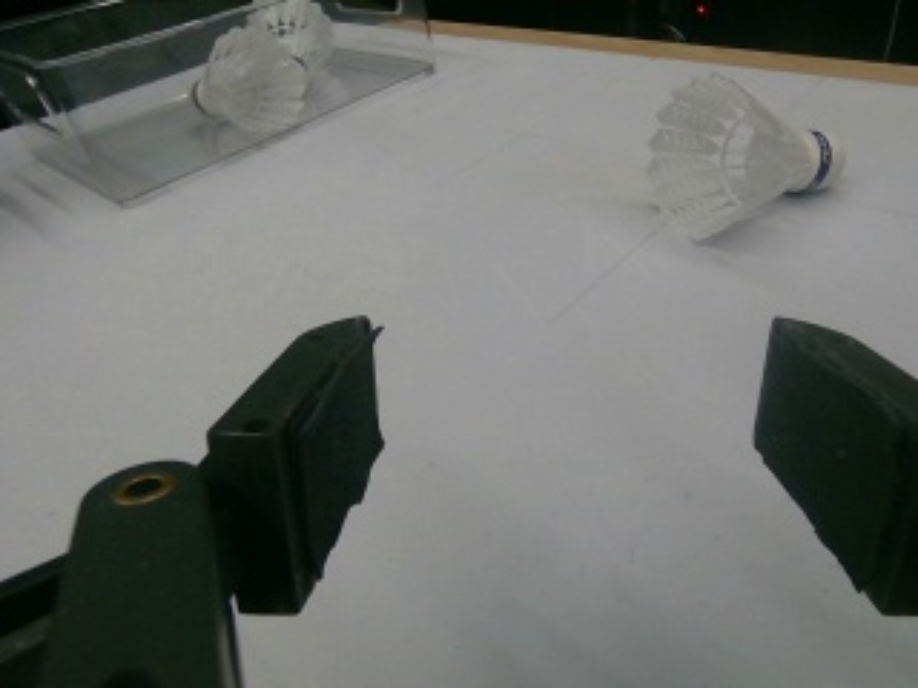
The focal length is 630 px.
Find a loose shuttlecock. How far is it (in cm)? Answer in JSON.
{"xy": [735, 153], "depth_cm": 25.2}
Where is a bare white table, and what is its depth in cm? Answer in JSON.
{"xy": [514, 431], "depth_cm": 18.6}
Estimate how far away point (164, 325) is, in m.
0.251
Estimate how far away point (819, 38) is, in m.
1.494
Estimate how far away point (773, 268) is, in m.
0.235
